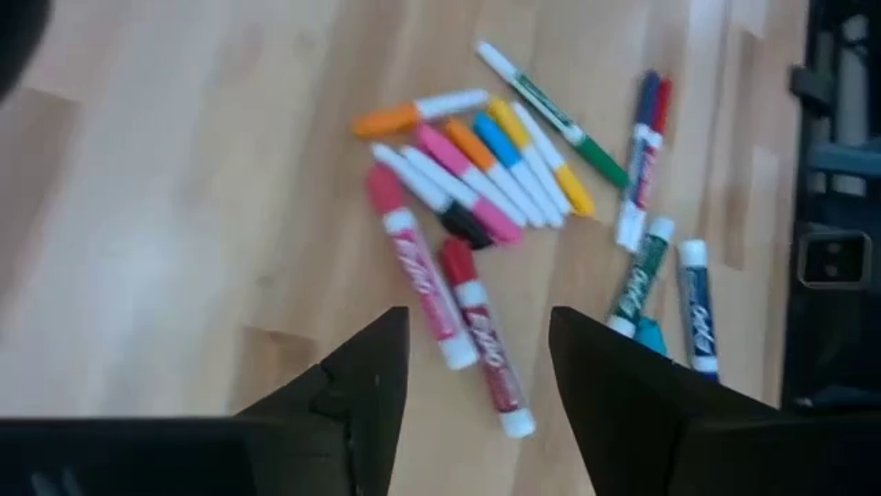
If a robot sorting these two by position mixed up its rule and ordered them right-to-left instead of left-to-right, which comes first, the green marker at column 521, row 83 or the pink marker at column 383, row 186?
the green marker
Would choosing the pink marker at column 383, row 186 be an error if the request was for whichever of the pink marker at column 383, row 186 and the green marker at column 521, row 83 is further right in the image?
yes
